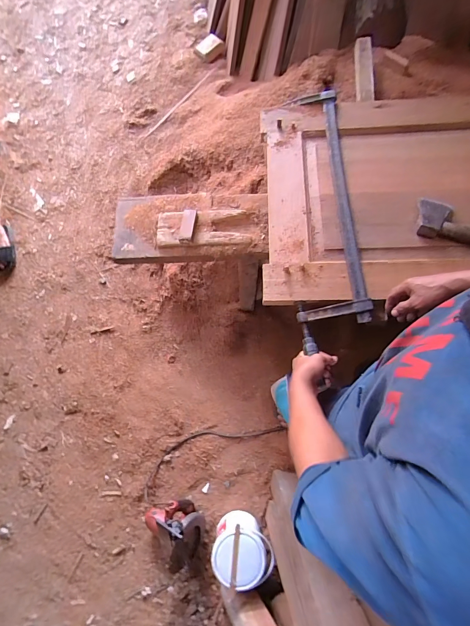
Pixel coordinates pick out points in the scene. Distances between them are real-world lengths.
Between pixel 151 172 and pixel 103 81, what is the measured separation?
76.3 centimetres

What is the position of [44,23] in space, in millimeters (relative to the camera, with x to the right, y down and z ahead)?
(-1164, -1770, 2010)

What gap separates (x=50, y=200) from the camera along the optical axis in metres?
1.743

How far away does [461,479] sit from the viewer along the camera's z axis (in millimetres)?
178

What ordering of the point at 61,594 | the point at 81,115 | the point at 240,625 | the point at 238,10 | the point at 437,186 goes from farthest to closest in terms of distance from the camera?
the point at 81,115
the point at 238,10
the point at 61,594
the point at 240,625
the point at 437,186

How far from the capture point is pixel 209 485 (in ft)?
4.426

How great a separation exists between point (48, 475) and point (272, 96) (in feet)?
5.936

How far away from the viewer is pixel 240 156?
4.386ft

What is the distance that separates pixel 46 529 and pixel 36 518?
2.39 inches

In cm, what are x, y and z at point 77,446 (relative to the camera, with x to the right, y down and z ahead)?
(-68.7, 58.1, 143.5)

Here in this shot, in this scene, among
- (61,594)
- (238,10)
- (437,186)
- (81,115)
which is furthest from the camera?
(81,115)

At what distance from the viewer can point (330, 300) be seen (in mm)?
763

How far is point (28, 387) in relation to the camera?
4.979 feet

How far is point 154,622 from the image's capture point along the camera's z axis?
4.061 ft

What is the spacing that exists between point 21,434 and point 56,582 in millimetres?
607

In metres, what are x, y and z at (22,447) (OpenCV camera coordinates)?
(-0.938, 0.595, 1.452)

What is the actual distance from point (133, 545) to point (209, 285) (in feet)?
3.573

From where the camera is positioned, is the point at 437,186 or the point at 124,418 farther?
the point at 124,418

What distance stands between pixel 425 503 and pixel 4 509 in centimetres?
177.3

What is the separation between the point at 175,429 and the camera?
141.2 cm

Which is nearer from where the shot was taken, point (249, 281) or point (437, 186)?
point (437, 186)

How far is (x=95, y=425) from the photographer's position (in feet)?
4.768

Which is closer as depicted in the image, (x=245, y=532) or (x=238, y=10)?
(x=245, y=532)
